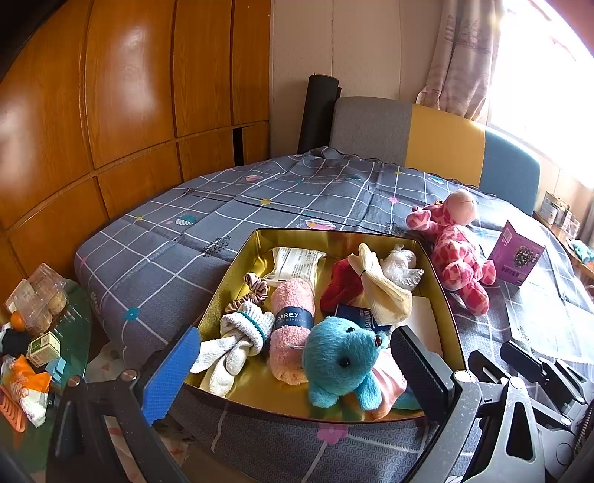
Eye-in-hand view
In this picture, how far from the camera is the red cloth located at (339, 288)?
Answer: Around 28.6 cm
From this vantage point, how far off is the cream cloth located at (382, 289)?
Answer: Around 23.6 cm
From the camera's point of view, is the spot at pixel (293, 336) or the blue plush toy located at (341, 364) farther away?
Answer: The spot at pixel (293, 336)
At what distance from the camera does the scrunchie located at (256, 288) appear?
Answer: Around 27.6 cm
Which one is less deep in the scene, the gold tin tray located at (240, 258) or the pink rolled towel located at (291, 312)?
Answer: The pink rolled towel
Depth of the pink spotted plush located at (453, 252) from the viewer?
Answer: Around 27.9 cm
